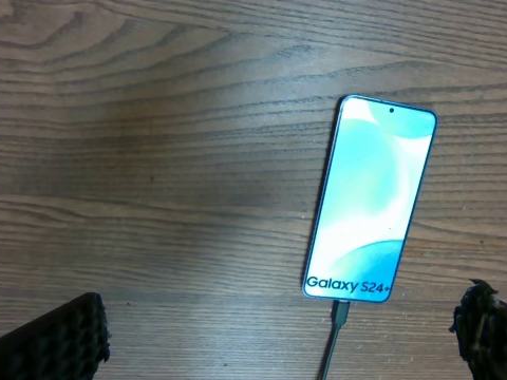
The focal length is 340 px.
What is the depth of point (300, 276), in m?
0.277
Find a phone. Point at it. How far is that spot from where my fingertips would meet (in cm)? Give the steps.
Where the fingertips would meet: at (270, 312), depth ≈ 9.5 cm
Phone: at (383, 131), depth ≈ 24.7 cm
Forward = object depth − fingertip depth = 24.7 − 9.5 = 15.2 cm
Right of the fingertips ≈ 8.1 cm
Down from the fingertips ≈ -7.7 cm
Distance = √(forward² + right² + down²) = √(15.2² + 8.1² + (-7.7)²) = 18.9 cm
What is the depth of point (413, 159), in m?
0.255
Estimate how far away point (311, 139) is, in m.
0.251
